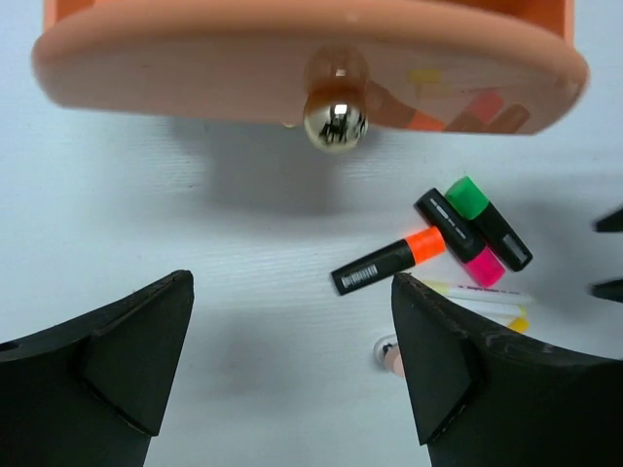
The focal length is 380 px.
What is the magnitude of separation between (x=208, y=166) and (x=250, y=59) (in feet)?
0.769

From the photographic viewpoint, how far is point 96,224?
1.050 feet

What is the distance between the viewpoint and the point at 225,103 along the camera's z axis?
142 millimetres

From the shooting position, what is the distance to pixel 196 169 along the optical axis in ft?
1.082

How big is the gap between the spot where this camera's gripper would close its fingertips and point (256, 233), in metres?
0.193

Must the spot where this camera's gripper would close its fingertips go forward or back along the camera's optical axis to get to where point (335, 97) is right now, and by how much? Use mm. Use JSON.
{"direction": "back", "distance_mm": 25}

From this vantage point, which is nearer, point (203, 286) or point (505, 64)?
point (505, 64)

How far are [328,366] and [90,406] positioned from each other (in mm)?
292

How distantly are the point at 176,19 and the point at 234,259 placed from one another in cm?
25.7

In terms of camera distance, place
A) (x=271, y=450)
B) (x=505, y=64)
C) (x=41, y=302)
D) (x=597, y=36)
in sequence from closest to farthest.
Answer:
(x=505, y=64)
(x=41, y=302)
(x=271, y=450)
(x=597, y=36)

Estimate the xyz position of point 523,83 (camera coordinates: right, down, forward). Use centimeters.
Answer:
(6.9, -4.8, 11.9)

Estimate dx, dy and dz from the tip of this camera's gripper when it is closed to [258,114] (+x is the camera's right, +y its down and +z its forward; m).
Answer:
(-0.013, -0.066, 0.003)

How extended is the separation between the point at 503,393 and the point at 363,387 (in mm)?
313

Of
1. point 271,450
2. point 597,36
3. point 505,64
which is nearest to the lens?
point 505,64

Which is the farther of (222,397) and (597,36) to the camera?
(597,36)

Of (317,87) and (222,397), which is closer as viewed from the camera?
(317,87)

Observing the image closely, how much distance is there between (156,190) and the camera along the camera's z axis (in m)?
0.326

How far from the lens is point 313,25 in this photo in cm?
9.1

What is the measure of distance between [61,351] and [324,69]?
0.097 m

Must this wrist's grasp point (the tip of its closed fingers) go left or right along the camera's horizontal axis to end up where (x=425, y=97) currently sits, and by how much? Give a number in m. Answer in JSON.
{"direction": "right", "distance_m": 0.048}

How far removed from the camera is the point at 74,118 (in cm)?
31.5

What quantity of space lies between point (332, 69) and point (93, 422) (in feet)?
0.357

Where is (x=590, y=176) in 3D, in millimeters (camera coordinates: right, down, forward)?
(289, -61, 381)

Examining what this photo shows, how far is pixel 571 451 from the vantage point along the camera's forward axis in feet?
0.177

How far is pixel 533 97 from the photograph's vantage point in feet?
0.429

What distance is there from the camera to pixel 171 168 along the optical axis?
327mm

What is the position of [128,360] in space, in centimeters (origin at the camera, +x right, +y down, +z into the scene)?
(-4.5, 3.1, 9.7)
